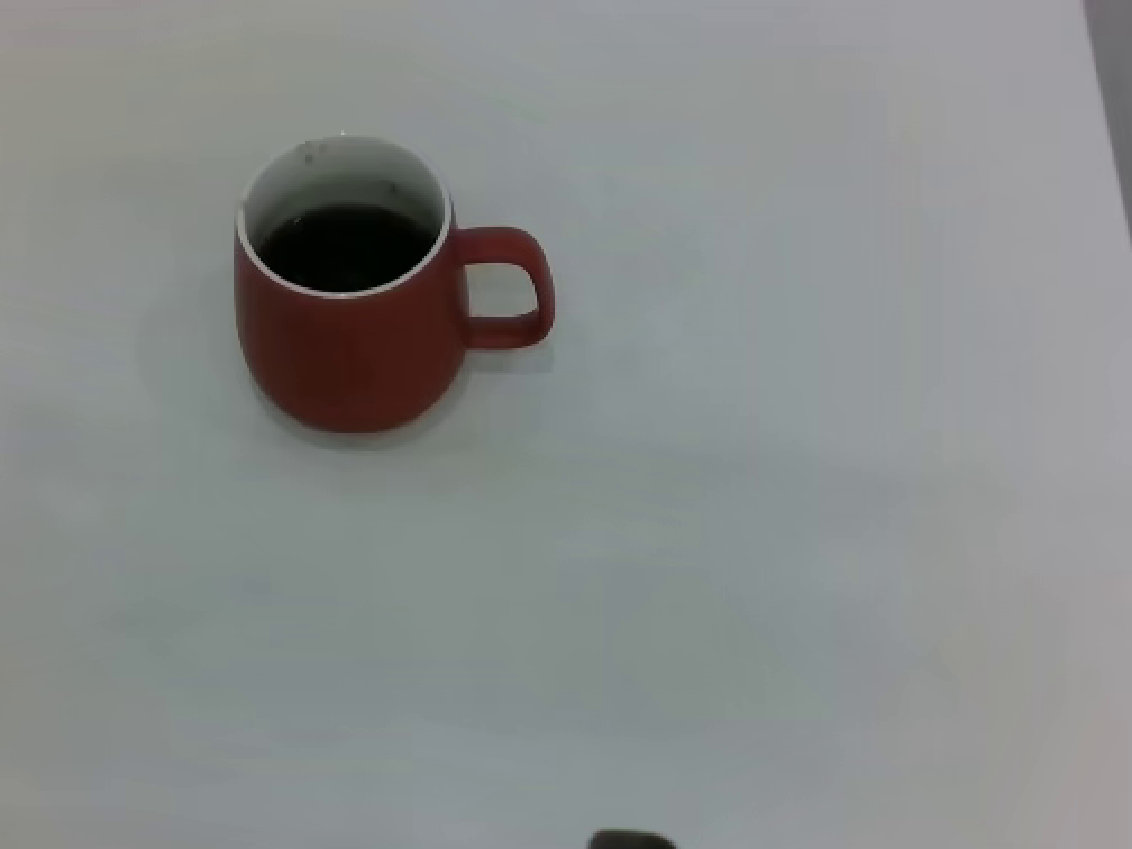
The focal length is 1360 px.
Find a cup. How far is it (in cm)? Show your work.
Position in the image: (351, 315)
Opposite edges: (296, 148), (445, 391)
Size in pixels = √((445 - 296)² + (391 - 148)²) = 285 px
Real size ≈ 11.2 cm
Distance from the camera = focal length × real size / size in pixels = 1360 × 11.2 / 285 = 53.4 cm
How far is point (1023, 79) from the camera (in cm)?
67.2
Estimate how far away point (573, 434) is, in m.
0.571
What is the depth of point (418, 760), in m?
0.501
